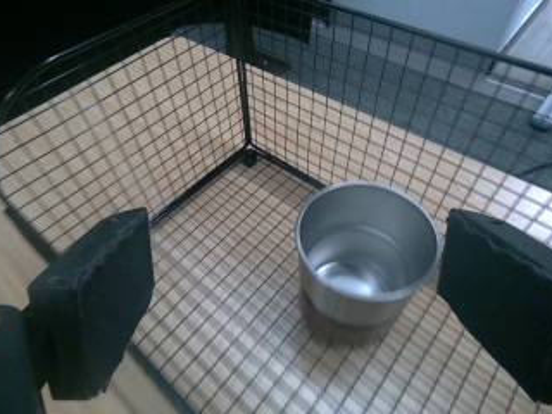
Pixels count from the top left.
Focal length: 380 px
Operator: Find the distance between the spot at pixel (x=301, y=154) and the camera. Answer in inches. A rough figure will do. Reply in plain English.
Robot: Relative to the camera, the spot at pixel (x=301, y=154) sits at a depth of 15 in.
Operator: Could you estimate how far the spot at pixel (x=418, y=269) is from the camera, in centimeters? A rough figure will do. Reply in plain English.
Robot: The spot at pixel (x=418, y=269) lies at roughly 24 cm from the camera.
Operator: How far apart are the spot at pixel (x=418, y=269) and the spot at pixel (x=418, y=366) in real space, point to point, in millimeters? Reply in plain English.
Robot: The distance from the spot at pixel (x=418, y=269) to the spot at pixel (x=418, y=366) is 66 mm.
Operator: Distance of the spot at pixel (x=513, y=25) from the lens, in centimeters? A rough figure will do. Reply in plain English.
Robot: From the viewpoint of this photo, the spot at pixel (x=513, y=25) is 158 cm away.
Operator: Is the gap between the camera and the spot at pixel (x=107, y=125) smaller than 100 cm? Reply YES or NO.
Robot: YES
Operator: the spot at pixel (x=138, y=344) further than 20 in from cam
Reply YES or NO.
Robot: NO
